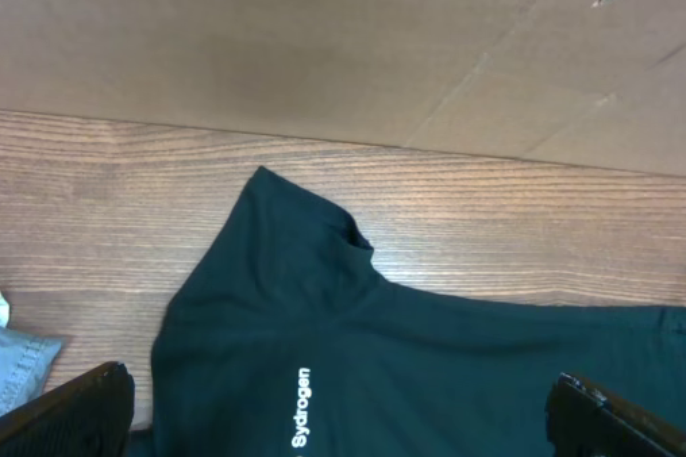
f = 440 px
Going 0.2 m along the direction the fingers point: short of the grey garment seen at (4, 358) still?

No

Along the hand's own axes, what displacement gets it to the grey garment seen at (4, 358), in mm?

left: 237, down: 141 and forward: 162

